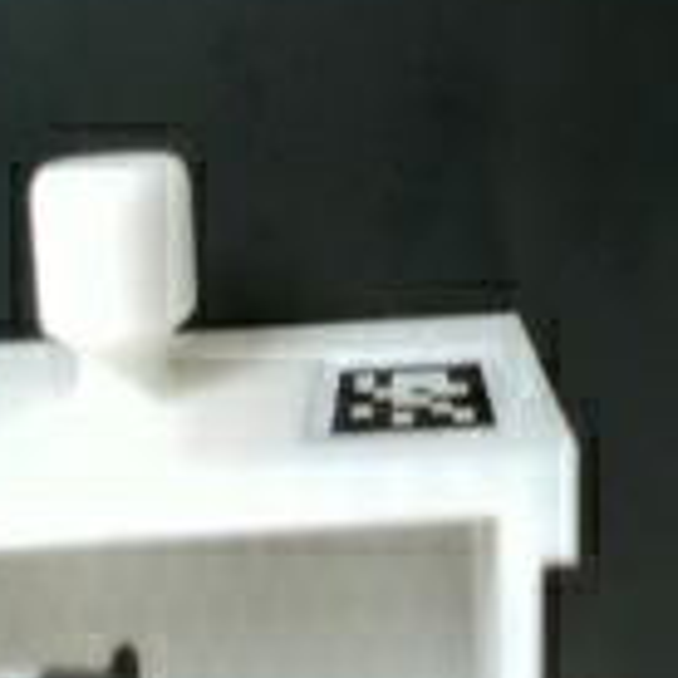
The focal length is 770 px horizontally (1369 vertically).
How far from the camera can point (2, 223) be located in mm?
130

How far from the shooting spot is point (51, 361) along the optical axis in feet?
0.40

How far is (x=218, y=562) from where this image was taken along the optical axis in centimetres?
13.4

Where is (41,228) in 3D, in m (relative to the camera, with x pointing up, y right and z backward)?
(0.007, -0.034, -0.094)

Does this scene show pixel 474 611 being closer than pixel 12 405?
No

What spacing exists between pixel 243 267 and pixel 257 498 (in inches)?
2.00

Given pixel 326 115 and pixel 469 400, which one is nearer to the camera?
pixel 469 400

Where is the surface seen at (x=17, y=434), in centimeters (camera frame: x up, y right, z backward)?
(-0.6, -3.7, -9.4)

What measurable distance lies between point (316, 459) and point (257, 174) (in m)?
0.05

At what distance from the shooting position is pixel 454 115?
122mm

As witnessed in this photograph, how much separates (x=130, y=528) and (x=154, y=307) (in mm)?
19

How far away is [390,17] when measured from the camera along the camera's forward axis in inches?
4.73

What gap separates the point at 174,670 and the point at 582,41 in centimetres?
9.0

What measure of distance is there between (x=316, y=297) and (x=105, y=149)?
3.6 cm

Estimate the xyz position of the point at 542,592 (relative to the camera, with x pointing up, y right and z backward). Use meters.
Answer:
(-0.025, 0.035, -0.132)

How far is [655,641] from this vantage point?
0.13 metres

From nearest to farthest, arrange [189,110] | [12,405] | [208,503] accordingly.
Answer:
[208,503] → [12,405] → [189,110]

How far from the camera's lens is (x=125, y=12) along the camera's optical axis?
0.12m

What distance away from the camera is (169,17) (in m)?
0.12

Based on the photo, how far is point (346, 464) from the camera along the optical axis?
8.0cm

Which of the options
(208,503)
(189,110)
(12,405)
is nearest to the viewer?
(208,503)
